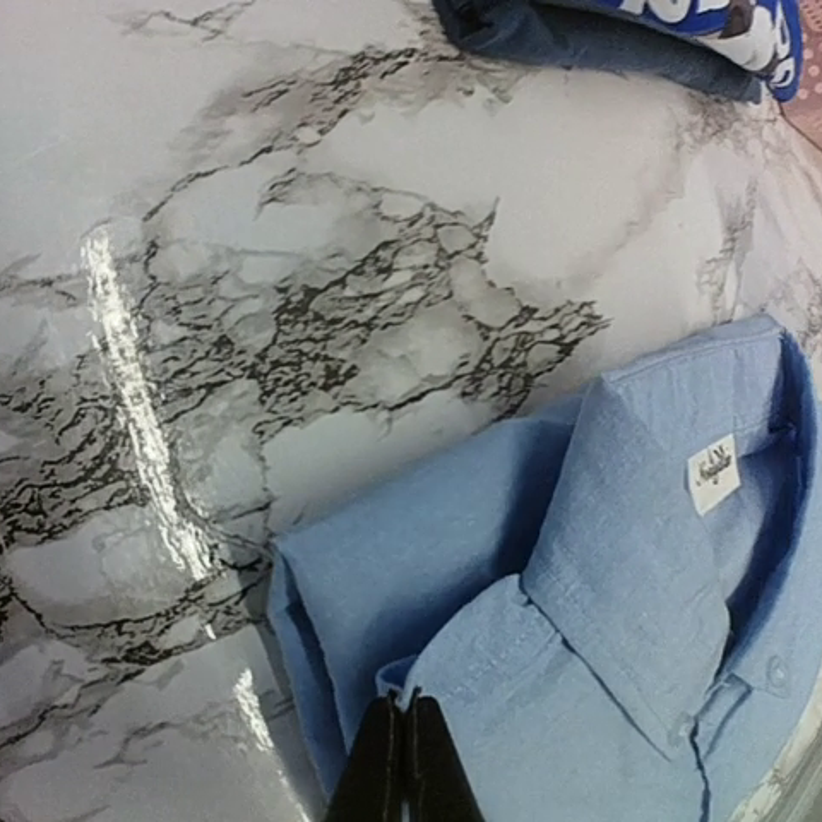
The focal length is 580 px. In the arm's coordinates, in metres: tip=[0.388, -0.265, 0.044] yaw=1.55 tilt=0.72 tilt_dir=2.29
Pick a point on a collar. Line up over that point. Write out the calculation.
Collar: pixel (641, 612)
Where the gripper would land: (354, 687)
Error right in the image ≈ 0.074 m
Error up in the image ≈ 0.005 m
Image right, in the arm's axes = (cos(yaw), sin(yaw)) = (cos(1.55), sin(1.55)) = (0.021, 1.000)
Image up, in the arm's axes = (-sin(yaw), cos(yaw)) = (-1.000, 0.021)
Move = error right · image right + error up · image up = 0.074 · (0.021, 1.000) + 0.005 · (-1.000, 0.021) = (-0.003, 0.074) m
Target = tip + move = (0.388, -0.265) + (-0.003, 0.074) = (0.385, -0.191) m
Distance to move = √((-0.003)² + 0.074²) = 0.074 m
Lined up before the move (within 0.02 m)? 0.074 ≥ 0.02, so no
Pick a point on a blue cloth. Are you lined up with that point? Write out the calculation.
Blue cloth: pixel (615, 643)
Where the gripper would land: (354, 687)
Error right in the image ≈ 0.066 m
Error up in the image ≈ -0.002 m
Image right, in the arm's axes = (cos(yaw), sin(yaw)) = (cos(1.55), sin(1.55)) = (0.021, 1.000)
Image up, in the arm's axes = (-sin(yaw), cos(yaw)) = (-1.000, 0.021)
Move = error right · image right + error up · image up = 0.066 · (0.021, 1.000) + (-0.002) · (-1.000, 0.021) = (0.003, 0.066) m
Target = tip + move = (0.388, -0.265) + (0.003, 0.066) = (0.391, -0.199) m
Distance to move = √(0.003² + 0.066²) = 0.066 m
Lined up (within 0.02 m)? 0.066 ≥ 0.02, so no
